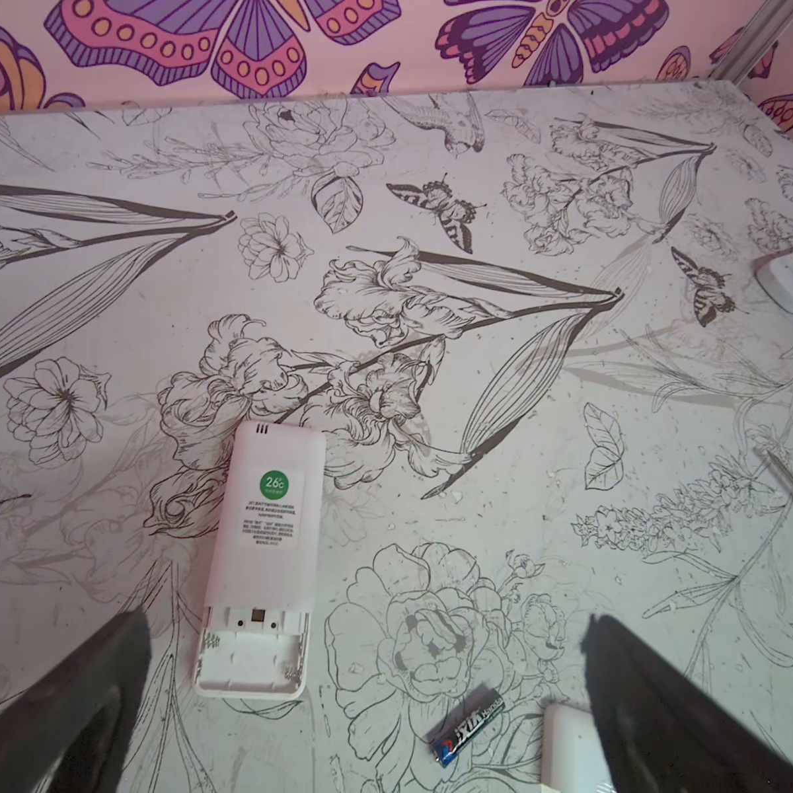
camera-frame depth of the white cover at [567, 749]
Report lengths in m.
Roughly 0.22 metres.
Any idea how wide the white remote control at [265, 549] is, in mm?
52 millimetres wide.
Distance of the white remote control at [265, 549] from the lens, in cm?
I'd estimate 23 centimetres.
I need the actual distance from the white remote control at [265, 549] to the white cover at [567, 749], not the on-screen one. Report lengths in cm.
My estimate is 18 centimetres.
